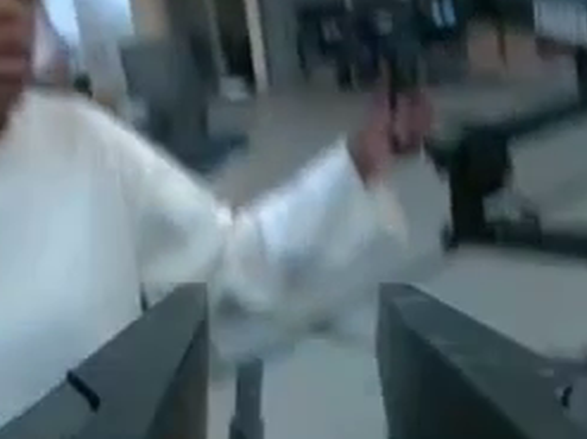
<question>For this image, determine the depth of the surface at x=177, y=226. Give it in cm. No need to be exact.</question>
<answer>About 70cm from the camera.</answer>
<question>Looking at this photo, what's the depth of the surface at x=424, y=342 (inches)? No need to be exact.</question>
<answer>I'd estimate 4in.</answer>
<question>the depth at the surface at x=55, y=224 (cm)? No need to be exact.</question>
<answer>Estimated at 64cm.</answer>
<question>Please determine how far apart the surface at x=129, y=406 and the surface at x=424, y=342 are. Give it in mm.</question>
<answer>Approximately 36mm.</answer>
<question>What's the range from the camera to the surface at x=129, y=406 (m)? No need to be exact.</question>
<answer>About 0.07m.</answer>
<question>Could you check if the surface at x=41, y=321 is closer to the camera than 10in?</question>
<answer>no</answer>
